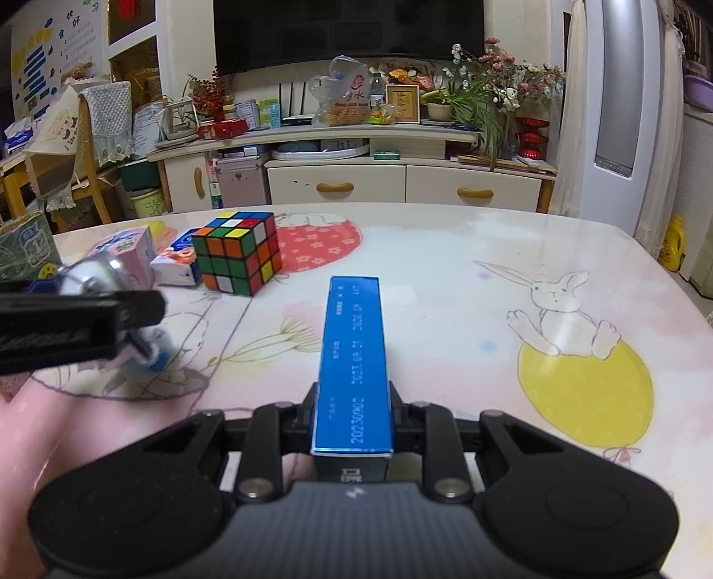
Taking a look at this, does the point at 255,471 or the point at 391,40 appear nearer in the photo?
the point at 255,471

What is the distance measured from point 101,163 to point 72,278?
143.5 centimetres

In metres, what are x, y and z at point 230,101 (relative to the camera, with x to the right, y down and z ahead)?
(-0.545, -0.921, 1.171)

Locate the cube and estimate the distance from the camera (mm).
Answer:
(237, 251), 219 mm

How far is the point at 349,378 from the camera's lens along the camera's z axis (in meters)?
0.108

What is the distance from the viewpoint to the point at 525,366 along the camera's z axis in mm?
173

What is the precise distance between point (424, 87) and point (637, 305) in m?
1.193

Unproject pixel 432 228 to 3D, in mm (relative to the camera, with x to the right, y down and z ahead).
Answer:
(77, -82, 317)

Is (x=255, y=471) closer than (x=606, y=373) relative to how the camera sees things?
Yes

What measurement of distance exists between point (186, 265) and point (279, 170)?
3.249 ft

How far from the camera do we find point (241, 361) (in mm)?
188

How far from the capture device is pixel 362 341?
123 mm

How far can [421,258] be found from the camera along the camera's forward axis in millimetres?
276

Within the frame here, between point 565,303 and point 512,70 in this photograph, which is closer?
point 565,303

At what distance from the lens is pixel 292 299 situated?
9.28 inches

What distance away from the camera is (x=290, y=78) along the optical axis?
1.120 meters

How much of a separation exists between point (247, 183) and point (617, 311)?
121.0cm

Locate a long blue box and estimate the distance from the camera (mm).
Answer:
(355,355), 117 mm

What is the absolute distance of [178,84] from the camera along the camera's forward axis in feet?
3.704
